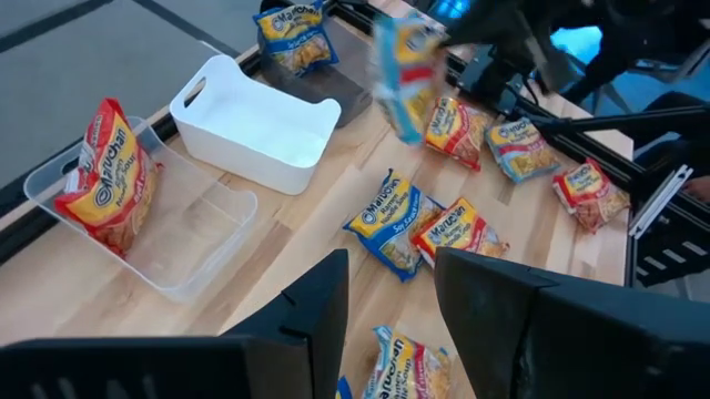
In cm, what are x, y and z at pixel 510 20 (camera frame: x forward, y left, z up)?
(31.6, -13.5, 16.2)

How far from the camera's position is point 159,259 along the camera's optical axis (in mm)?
421

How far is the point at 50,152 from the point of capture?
4.128ft

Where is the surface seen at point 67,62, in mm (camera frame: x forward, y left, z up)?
(1463, 1200, 579)

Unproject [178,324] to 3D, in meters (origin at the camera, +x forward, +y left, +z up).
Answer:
(0.393, 0.199, -0.134)

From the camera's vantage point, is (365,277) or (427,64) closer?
(427,64)

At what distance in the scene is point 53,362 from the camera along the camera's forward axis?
1.39 inches

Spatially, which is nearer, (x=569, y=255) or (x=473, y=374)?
(x=473, y=374)

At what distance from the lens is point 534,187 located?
67.1 centimetres

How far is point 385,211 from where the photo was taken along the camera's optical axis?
1.648 ft

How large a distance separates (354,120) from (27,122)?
1.372 m

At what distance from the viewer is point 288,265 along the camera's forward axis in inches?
18.25

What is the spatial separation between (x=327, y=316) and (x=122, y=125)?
412mm

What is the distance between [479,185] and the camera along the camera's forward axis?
0.634m

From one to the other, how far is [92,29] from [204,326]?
71.33 inches

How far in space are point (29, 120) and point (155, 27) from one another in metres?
0.714

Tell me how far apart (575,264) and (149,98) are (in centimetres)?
161.5

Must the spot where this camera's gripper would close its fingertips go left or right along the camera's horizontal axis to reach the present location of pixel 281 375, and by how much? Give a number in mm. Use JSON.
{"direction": "left", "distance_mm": 20}

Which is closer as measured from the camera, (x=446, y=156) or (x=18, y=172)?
(x=446, y=156)

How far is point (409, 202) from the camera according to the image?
0.523 m

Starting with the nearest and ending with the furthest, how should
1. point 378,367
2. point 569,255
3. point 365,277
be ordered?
point 378,367, point 365,277, point 569,255

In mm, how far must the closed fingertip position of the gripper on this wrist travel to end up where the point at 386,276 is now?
394

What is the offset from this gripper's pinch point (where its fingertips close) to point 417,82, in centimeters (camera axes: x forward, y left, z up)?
(22.8, -4.6, 13.3)

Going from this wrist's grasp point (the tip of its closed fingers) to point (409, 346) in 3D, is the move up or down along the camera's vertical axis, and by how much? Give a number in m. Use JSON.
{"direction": "down", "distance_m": 0.142}

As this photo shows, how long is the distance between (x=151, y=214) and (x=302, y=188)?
0.636 ft

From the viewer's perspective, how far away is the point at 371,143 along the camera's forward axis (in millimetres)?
615

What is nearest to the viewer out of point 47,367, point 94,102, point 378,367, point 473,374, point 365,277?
point 47,367
